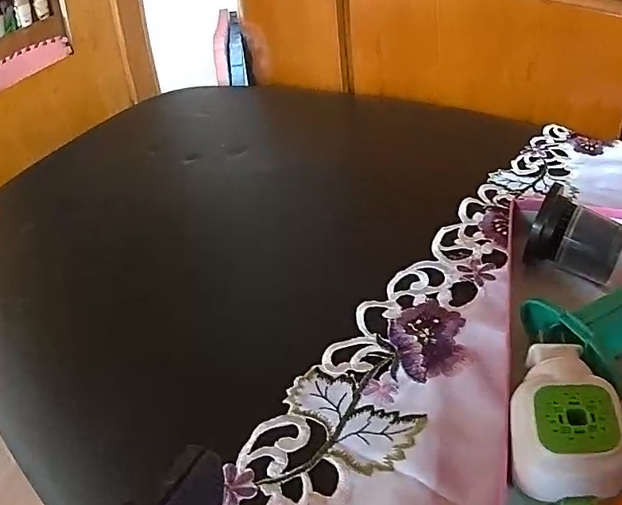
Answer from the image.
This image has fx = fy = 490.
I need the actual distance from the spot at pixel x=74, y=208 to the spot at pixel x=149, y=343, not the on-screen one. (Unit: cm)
Roughly 28.6 cm
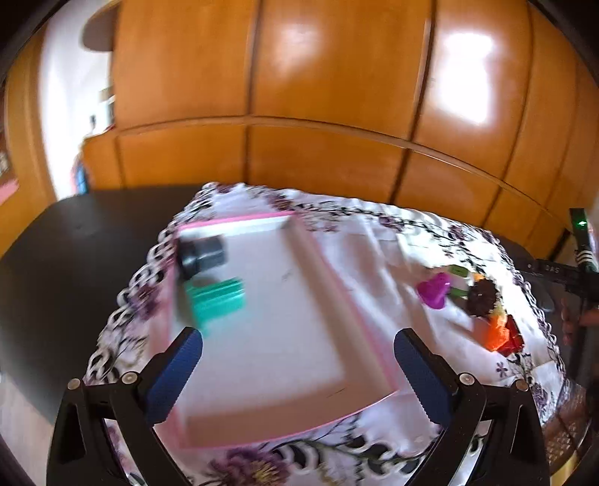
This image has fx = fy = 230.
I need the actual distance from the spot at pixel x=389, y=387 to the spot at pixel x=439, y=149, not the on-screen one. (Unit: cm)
Roughly 56.8 cm
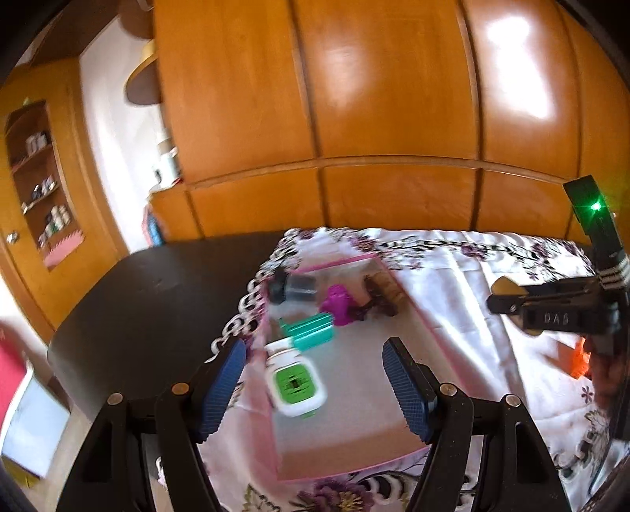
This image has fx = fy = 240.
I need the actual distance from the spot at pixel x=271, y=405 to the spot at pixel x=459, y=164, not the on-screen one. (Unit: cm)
Roughly 58.3 cm
